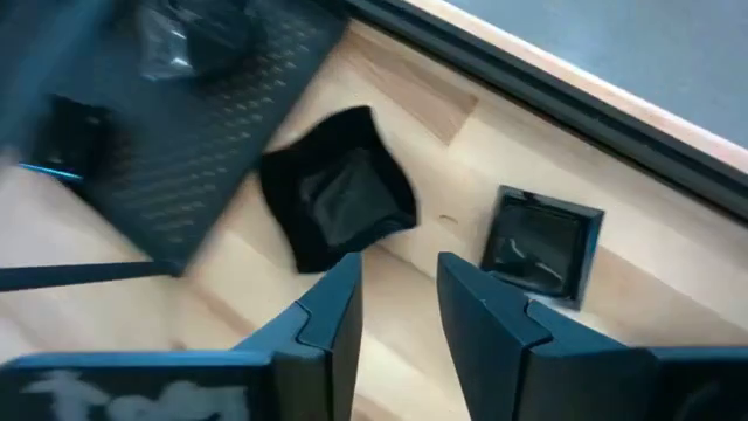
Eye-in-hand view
The lateral correction needed for the glossy black square dish @ x=541, y=243 is to the right.
The axial distance from the jaws to the glossy black square dish @ x=541, y=243 is 11.6 cm.
